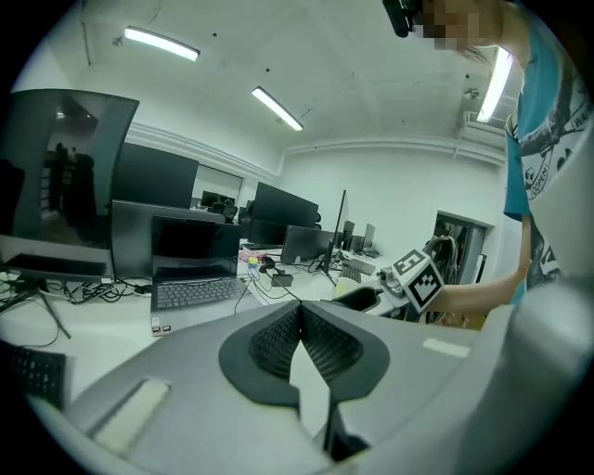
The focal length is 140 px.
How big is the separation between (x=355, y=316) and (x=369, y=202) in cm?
272.6

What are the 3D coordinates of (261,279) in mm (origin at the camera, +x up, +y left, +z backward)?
(-198, 169, -588)

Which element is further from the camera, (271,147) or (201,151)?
(271,147)

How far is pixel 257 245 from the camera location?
106.7 cm

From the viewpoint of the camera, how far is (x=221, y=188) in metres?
3.090

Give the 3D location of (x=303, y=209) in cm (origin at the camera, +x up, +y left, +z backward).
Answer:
(19.6, -2.6, -105.6)

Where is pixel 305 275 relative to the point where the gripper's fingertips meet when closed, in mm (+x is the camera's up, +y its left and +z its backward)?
(-174, -27, -659)

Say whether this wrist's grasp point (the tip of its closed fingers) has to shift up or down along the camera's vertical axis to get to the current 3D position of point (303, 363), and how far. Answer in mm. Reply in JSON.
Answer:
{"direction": "down", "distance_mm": 241}

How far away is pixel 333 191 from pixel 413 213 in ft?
5.143

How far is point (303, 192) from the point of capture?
3.223 metres

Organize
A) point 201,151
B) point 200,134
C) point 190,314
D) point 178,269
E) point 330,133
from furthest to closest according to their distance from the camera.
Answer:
point 330,133 → point 201,151 → point 200,134 → point 178,269 → point 190,314

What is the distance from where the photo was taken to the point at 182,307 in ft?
0.931

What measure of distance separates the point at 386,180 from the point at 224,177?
3567mm

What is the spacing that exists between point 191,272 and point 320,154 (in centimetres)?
343.7

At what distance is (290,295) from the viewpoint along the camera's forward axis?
1.728 feet

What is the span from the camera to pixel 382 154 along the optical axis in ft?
7.466

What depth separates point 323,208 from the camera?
2915 mm

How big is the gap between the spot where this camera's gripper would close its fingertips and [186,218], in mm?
470

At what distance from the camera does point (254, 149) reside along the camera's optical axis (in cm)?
296.1

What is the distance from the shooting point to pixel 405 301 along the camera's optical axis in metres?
0.172

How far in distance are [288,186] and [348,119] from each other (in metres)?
2.062

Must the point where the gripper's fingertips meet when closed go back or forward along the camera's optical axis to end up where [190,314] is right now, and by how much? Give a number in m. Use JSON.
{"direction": "forward", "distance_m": 0.169}

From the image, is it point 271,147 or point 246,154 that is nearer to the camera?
point 246,154

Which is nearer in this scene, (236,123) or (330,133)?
(236,123)

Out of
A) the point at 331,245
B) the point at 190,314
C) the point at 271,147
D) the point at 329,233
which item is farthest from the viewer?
the point at 271,147

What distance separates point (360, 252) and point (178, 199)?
2.047m

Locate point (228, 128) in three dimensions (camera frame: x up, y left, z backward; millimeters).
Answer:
(2256, 1500, -2361)
